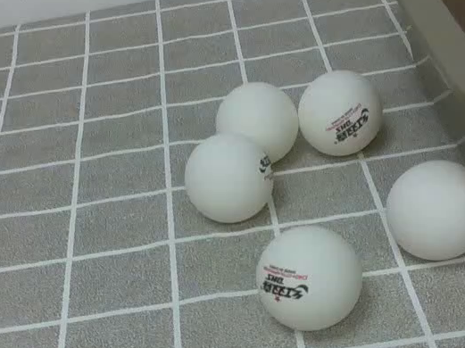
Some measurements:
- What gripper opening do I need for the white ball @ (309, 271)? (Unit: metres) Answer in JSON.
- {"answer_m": 0.04}
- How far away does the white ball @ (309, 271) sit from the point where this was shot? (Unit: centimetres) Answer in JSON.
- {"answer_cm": 30}
